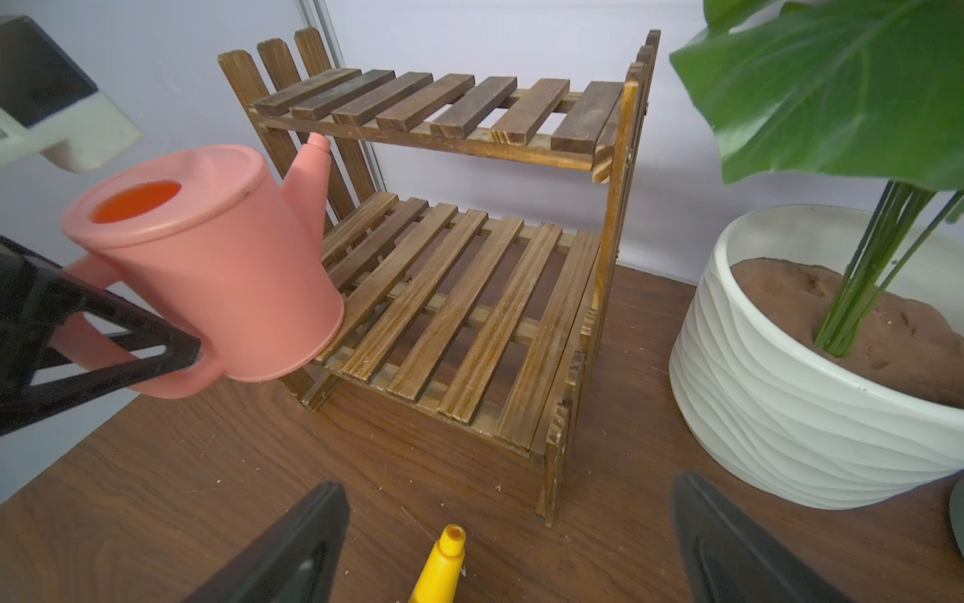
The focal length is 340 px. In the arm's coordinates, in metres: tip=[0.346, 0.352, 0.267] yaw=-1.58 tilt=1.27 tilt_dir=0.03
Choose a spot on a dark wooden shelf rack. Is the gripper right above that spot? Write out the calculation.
Dark wooden shelf rack: at (470, 313)
Spot straight below the gripper: below the picture
Gap right in the picture ≈ -0.033 m
Gap up in the picture ≈ 0.159 m
Picture right, in the arm's axes = (cos(yaw), sin(yaw)) = (cos(-1.58), sin(-1.58)) = (-0.009, -1.000)
Picture up, in the arm's axes = (-sin(yaw), cos(yaw)) = (1.000, -0.009)
Move = gap right · picture right + gap up · picture up = -0.033 · (-0.009, -1.000) + 0.159 · (1.000, -0.009) = (0.159, 0.032) m
New position = tip + move = (0.346, 0.352) + (0.159, 0.032) = (0.505, 0.384) m
Length of the move = √(0.159² + 0.032²) = 0.162 m
Lined up (within 0.02 m)? 0.162 ≥ 0.02, so no
